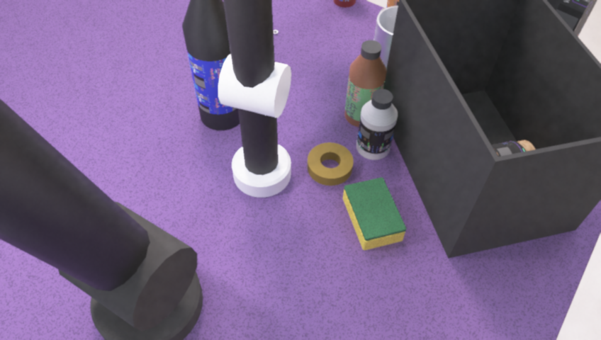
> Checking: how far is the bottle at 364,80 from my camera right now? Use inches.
32.0
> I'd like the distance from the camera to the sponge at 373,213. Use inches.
29.6
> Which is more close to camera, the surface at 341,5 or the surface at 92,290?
surface at 92,290
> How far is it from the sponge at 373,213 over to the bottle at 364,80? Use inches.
8.1
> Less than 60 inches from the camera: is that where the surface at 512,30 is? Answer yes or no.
Yes.
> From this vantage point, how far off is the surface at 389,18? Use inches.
36.4
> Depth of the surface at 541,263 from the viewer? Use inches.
29.3
